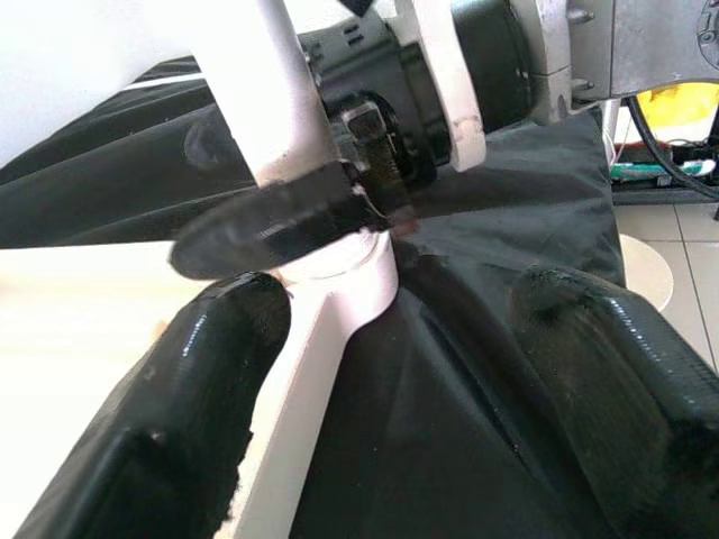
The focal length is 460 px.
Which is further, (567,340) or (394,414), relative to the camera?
(394,414)

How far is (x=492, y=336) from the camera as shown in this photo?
24.3 centimetres

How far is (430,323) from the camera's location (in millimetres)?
264

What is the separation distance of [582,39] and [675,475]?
123 millimetres

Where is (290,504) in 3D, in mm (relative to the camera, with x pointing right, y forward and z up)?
(-30, 189, -98)

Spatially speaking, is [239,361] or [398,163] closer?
[239,361]

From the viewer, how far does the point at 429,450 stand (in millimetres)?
208

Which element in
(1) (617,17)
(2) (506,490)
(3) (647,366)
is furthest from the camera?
(2) (506,490)

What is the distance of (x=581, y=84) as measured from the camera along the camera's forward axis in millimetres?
141

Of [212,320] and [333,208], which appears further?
[333,208]

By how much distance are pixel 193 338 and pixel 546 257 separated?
10.16 inches

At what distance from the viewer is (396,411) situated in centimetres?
22.6

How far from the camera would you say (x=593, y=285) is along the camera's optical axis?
0.077 meters

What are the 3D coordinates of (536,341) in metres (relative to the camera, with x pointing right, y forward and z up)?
(0.034, 0.090, -0.015)

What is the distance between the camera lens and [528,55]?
5.29 inches

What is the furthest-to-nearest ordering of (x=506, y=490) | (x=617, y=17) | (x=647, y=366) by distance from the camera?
(x=506, y=490) → (x=617, y=17) → (x=647, y=366)

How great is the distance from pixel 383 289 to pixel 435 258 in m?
0.060

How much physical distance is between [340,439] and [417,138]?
0.150m

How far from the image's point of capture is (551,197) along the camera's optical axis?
32.8 cm

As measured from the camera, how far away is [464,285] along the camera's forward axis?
0.277m

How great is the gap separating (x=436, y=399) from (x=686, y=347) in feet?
0.560

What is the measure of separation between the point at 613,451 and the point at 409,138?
104mm

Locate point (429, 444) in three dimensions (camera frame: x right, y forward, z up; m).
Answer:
(0.030, 0.210, -0.081)
